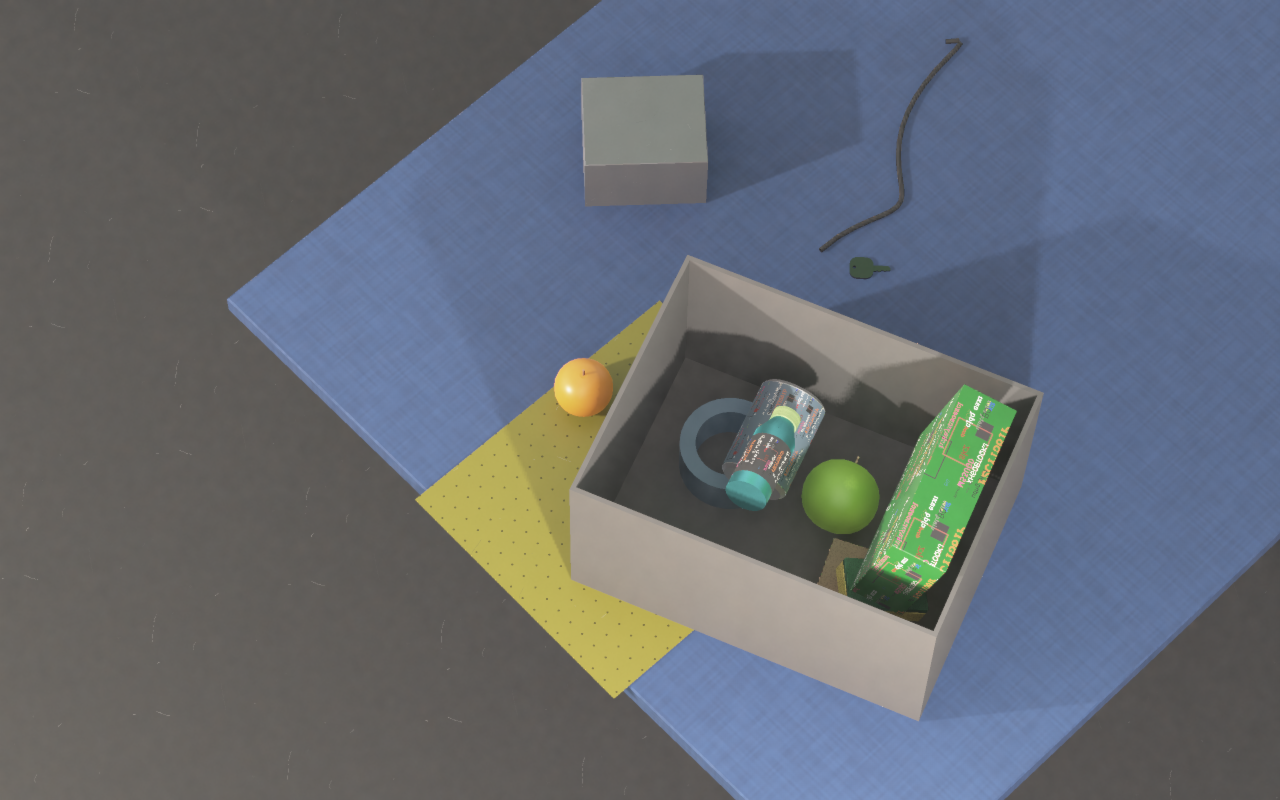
Compare the depth of the box at 933,500 and the surface at 80,298; which is closer to the camera?

The box at 933,500

Taking depth into account, what's the distance between the key at 864,268 and the box at 933,500? In cm, please.

48 centimetres

Work out how far the key at 864,268 is from the camera's viewpoint. In cm, please.

399 centimetres

The surface at 563,588: less than 900 centimetres from camera?

Yes

what depth is the surface at 972,574 at
In cm, please.

368 centimetres

From the camera, how far is the surface at 615,147? In cm, please.

395 centimetres

What's the camera depth reading for the surface at 936,61? In cm, please.

412 centimetres

Which sits closer to the camera, the surface at 293,468 or the surface at 858,681, in this frame?

The surface at 858,681

